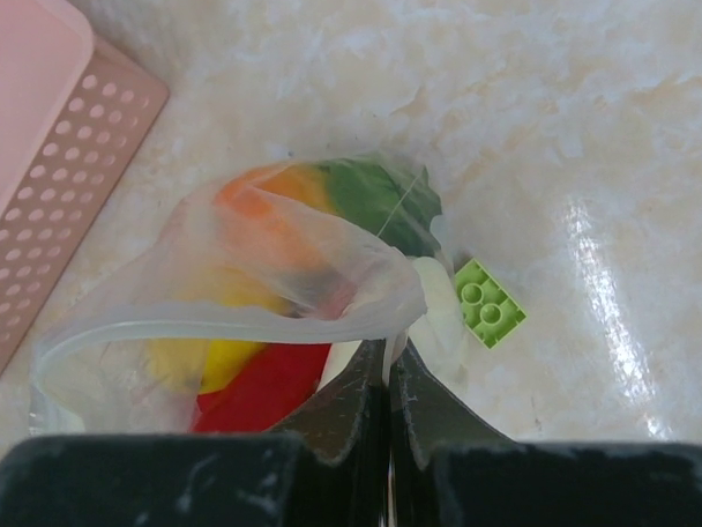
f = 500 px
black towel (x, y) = black towel not visible
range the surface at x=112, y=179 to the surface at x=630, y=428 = 0.378m
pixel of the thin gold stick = not found
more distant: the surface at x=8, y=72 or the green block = the surface at x=8, y=72
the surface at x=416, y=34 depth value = 0.314m
